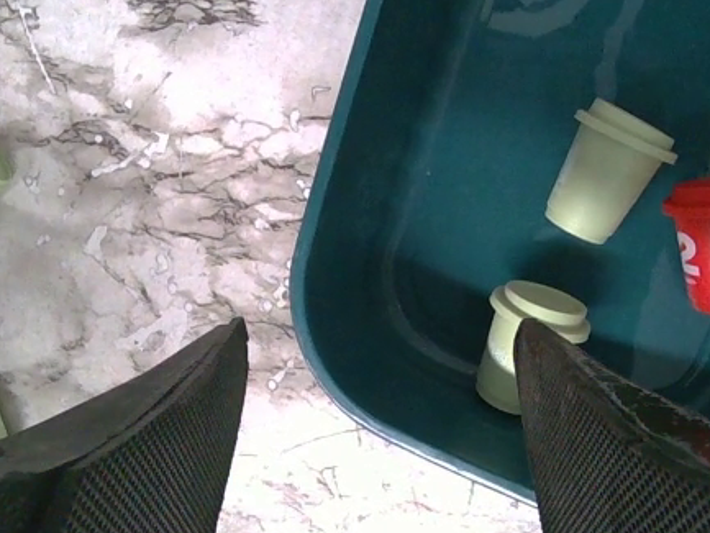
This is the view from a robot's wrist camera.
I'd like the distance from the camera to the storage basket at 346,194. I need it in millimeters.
It's roughly 221 mm from the lens.

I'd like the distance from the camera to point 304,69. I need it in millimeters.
It's roughly 277 mm from the lens.

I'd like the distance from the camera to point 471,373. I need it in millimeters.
It's roughly 253 mm from the lens.

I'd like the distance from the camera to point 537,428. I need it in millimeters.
It's roughly 126 mm from the lens.

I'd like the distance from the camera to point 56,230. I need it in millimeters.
It's roughly 328 mm from the lens.

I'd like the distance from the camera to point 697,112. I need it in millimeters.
It's roughly 223 mm from the lens.

